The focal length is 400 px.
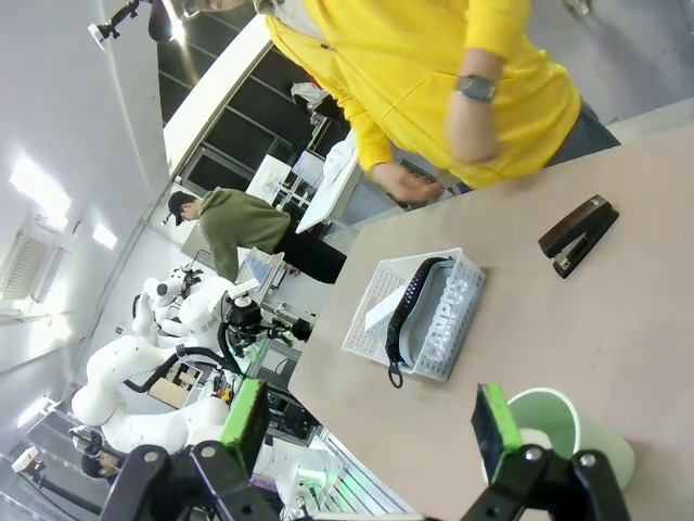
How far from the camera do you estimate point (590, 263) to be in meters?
0.453

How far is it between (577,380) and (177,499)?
0.457m

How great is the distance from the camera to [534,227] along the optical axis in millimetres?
607

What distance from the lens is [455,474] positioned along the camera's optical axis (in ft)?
1.731

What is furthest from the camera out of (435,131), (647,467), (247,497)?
(435,131)

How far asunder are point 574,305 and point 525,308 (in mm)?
99

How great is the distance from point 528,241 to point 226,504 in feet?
2.093

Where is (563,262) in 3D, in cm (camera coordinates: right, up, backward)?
(29.9, 1.5, -47.4)

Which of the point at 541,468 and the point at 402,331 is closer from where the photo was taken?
the point at 541,468

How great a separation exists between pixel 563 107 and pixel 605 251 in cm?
30.4

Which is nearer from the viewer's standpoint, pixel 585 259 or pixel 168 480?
pixel 168 480

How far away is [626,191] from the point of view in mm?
427

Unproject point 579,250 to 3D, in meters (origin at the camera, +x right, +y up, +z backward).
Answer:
(0.313, 0.030, -0.454)

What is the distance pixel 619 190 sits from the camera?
43.9 centimetres

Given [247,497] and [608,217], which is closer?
[247,497]

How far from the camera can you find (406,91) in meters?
0.641

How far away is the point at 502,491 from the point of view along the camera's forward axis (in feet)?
0.262

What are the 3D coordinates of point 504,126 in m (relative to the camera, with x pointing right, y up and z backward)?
(0.281, 0.251, -0.606)

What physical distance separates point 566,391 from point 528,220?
32.4 centimetres

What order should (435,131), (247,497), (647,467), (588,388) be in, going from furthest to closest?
1. (435,131)
2. (588,388)
3. (647,467)
4. (247,497)

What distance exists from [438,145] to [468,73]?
0.240m

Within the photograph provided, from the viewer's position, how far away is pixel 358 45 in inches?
23.75

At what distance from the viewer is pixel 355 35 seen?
1.938 feet
